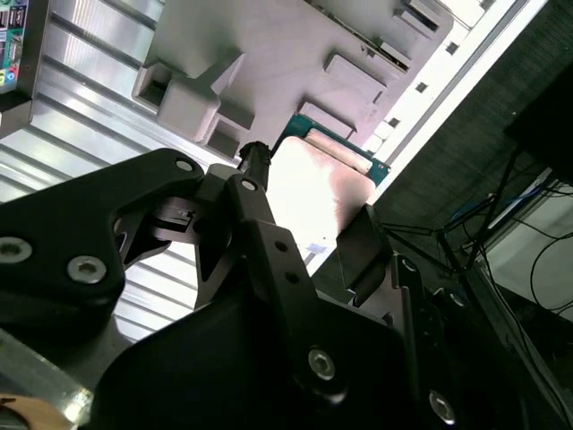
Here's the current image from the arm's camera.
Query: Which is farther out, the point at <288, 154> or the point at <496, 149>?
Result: the point at <496, 149>
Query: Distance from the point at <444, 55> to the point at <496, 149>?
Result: 1.104 m
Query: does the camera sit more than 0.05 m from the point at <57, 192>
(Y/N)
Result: Y
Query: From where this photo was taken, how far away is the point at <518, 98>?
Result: 1.136 m
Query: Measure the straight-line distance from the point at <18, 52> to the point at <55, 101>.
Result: 0.056 m
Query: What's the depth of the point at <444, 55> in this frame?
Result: 0.314 m
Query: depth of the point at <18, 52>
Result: 0.303 m
